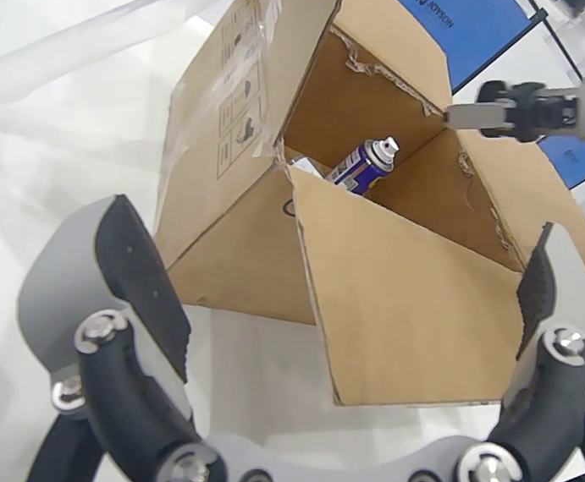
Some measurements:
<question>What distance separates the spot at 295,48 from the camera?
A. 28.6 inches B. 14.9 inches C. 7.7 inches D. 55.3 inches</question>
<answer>C</answer>
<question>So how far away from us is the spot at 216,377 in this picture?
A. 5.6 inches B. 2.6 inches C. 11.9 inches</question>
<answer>C</answer>
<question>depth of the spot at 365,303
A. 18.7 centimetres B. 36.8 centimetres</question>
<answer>A</answer>
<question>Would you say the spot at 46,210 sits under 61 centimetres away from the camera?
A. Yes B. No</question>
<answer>A</answer>
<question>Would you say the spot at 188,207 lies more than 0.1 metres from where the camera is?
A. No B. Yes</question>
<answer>B</answer>
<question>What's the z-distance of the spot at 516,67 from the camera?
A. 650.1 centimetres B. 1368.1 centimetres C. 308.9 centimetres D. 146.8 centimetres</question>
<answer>C</answer>
